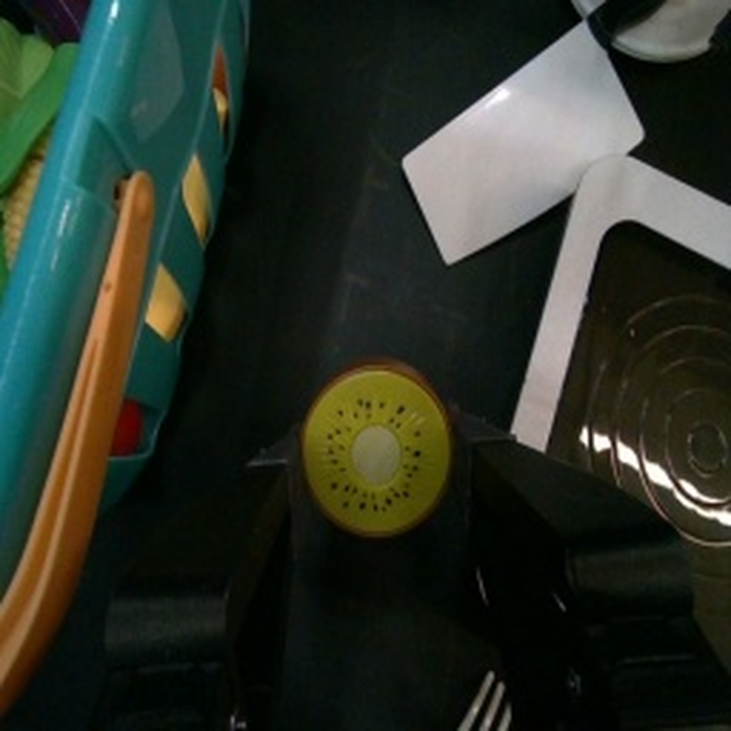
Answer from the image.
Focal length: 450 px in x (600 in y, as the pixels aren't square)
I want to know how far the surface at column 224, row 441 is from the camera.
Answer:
About 20 cm.
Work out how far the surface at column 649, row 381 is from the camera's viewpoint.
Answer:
About 18 cm.
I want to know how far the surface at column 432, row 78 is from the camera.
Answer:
About 21 cm.
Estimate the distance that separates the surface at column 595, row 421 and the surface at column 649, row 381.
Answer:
About 3 cm.
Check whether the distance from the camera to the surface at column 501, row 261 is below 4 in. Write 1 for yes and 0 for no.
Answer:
0
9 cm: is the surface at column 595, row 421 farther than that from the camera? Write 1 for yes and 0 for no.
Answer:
1
